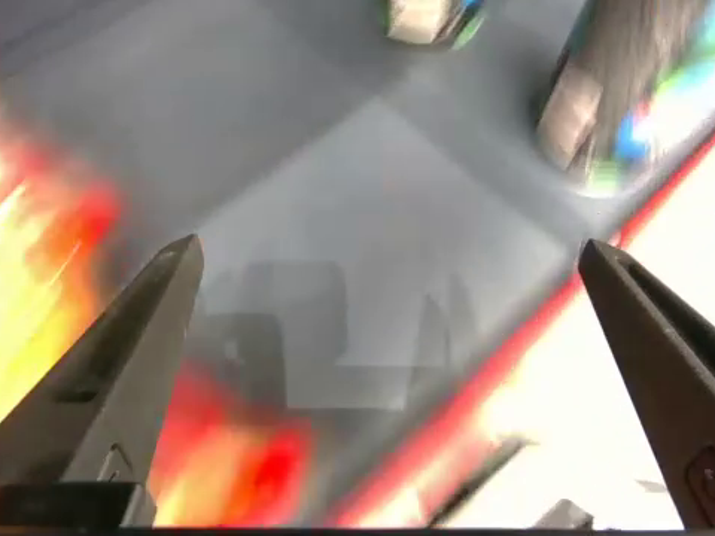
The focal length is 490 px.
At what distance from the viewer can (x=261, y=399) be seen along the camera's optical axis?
206 millimetres

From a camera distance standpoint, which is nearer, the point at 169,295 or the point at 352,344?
the point at 169,295

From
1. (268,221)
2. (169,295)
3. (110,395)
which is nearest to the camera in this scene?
(110,395)

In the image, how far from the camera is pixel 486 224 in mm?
242

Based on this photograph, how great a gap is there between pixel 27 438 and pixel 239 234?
0.18 metres

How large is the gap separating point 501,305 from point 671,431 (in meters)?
0.13

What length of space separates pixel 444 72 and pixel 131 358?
25.5cm

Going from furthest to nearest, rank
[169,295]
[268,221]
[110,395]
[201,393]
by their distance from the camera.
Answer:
1. [268,221]
2. [201,393]
3. [169,295]
4. [110,395]

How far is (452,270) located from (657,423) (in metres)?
0.14

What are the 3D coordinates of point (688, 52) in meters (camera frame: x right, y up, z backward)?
(0.124, 0.081, -0.185)

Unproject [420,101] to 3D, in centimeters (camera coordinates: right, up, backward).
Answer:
(3.5, 9.2, -27.6)

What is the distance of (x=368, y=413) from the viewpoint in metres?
0.20

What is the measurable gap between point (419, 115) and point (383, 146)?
2.9cm

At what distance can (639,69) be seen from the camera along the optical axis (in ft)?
0.65

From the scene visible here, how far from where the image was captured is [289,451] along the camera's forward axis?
19.7 cm

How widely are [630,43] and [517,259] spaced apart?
3.85 inches

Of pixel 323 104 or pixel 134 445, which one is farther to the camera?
pixel 323 104

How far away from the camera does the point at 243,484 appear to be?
0.19 m

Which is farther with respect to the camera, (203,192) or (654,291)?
(203,192)

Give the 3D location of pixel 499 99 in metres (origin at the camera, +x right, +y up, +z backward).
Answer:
(0.079, 0.094, -0.276)

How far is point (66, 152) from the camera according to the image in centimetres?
25.8

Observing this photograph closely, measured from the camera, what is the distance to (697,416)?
0.270 ft

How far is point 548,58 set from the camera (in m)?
0.29
